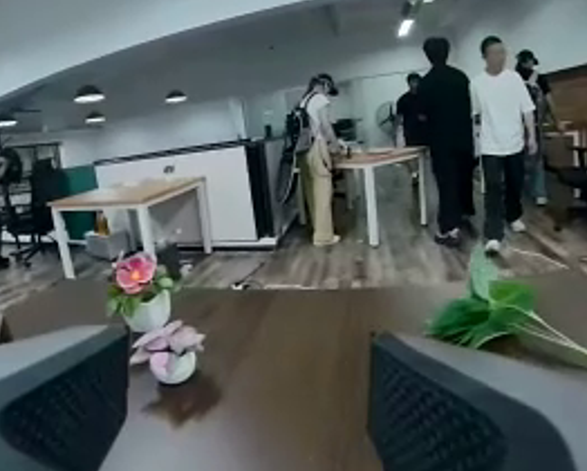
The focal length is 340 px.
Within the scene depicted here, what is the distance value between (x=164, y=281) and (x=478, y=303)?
1.525 ft

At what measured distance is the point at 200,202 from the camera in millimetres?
2942

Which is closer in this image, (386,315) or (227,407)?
(227,407)

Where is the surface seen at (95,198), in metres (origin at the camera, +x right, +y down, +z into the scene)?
(-1.535, -0.247, 2.351)

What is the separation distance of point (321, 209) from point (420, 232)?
90.9 centimetres

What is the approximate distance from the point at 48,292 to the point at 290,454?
71.0cm

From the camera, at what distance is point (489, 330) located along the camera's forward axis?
0.438 meters

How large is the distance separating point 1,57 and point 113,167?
2485 millimetres

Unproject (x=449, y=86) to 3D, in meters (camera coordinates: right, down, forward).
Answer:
(1.284, -1.141, 2.474)

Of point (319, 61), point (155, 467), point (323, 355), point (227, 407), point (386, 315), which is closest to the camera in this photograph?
point (155, 467)

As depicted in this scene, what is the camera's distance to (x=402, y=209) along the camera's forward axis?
371.3 centimetres

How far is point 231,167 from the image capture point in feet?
9.343

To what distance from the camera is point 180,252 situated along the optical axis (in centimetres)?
318.2

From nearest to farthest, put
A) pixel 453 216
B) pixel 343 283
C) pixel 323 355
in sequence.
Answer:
pixel 323 355 → pixel 343 283 → pixel 453 216

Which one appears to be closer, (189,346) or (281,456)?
(281,456)

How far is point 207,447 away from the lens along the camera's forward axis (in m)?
0.341

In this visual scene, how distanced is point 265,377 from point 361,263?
2162 mm

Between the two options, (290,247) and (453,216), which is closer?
(453,216)

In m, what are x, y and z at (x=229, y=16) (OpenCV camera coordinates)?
(-0.508, -1.849, 2.459)

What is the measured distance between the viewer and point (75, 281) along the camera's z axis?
78.0 centimetres

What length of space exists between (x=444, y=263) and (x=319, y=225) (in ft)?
3.563

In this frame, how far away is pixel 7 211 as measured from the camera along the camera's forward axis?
9.834 ft

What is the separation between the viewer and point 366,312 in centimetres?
57.0
